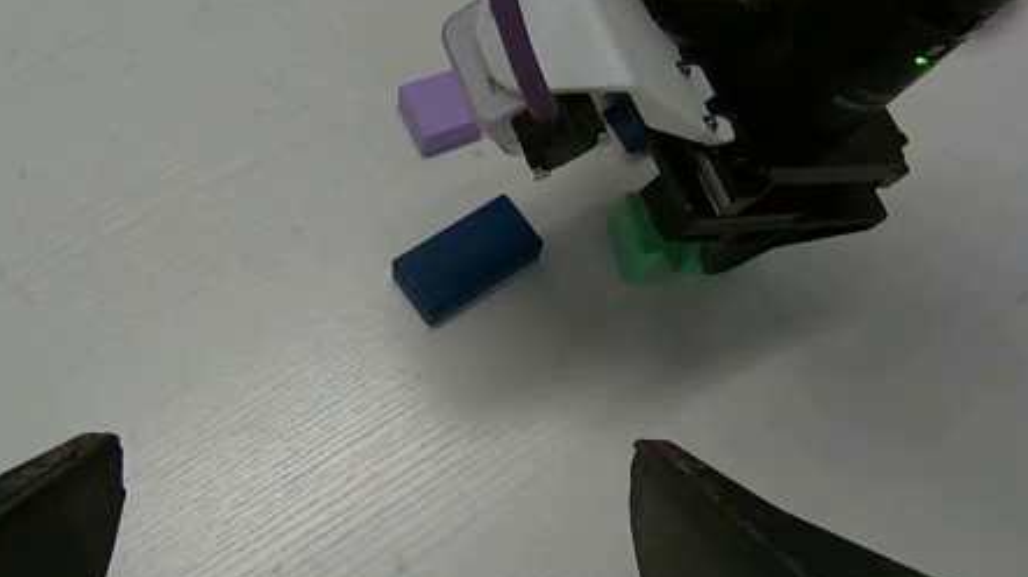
**Which 3D move takes the purple block located at (433,103) to the blue block located at (484,247), stated as camera left/right, up/down and forward/back distances?
[A] left 21 millimeters; up 68 millimeters; back 23 millimeters
[B] left 21 millimeters; down 68 millimeters; back 23 millimeters
[C] right 21 millimeters; up 68 millimeters; back 23 millimeters
[D] right 21 millimeters; down 68 millimeters; back 23 millimeters**
D

**Quick one: the blue block located at (484,247) wider than 44 millimeters?
[A] No
[B] Yes**
A

